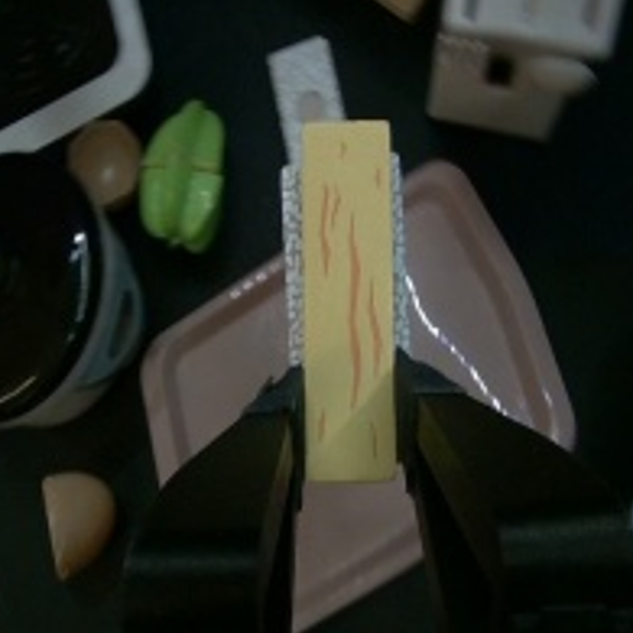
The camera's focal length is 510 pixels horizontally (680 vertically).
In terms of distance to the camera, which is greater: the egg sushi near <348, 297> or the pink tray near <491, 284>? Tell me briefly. The pink tray, by depth.
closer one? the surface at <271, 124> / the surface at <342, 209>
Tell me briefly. the surface at <342, 209>
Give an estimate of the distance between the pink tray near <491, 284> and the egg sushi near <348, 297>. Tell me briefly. Somewhere around 0.183 m.
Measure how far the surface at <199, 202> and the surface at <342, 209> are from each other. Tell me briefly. I get 0.181 m.
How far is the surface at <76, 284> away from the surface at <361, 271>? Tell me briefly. Somewhere around 0.175 m.
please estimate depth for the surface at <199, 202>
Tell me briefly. Looks like 0.294 m.
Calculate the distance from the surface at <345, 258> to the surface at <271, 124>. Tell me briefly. 0.218 m
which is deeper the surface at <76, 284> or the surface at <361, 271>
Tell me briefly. The surface at <76, 284> is more distant.
